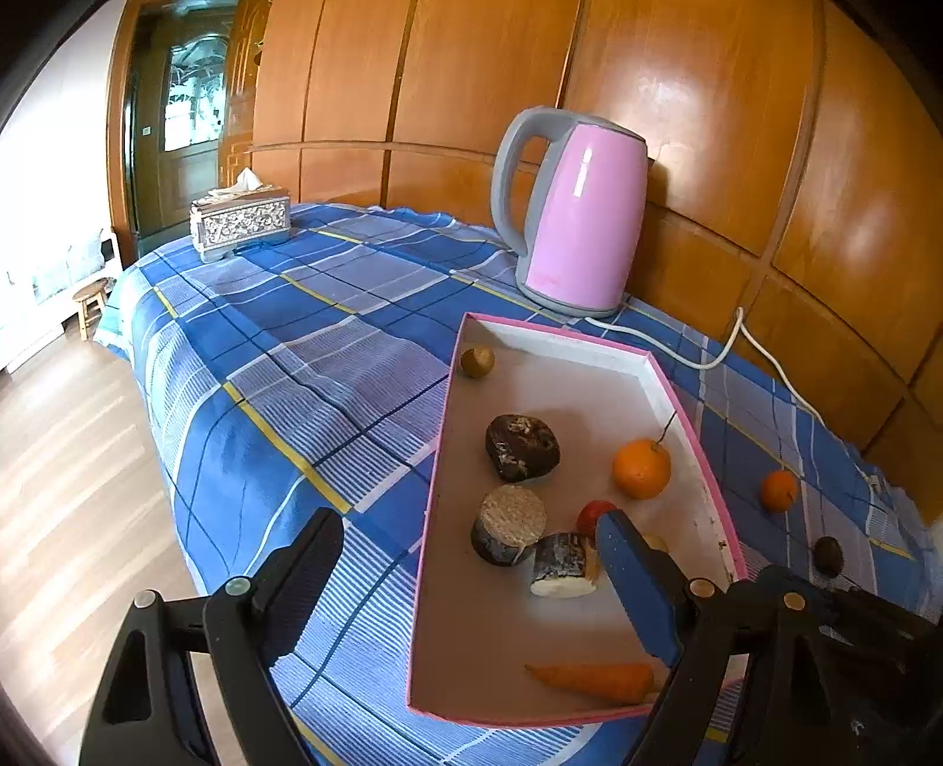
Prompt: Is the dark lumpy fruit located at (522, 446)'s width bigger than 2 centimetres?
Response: yes

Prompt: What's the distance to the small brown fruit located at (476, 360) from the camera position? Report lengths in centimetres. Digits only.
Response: 27.9

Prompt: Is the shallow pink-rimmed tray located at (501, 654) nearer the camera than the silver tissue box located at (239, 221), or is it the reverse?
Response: shallow pink-rimmed tray

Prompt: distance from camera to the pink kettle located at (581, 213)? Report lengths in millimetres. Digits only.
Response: 344

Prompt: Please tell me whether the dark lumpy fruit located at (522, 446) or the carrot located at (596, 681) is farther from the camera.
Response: dark lumpy fruit

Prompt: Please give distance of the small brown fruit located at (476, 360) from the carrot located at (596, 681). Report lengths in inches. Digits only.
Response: 9.1

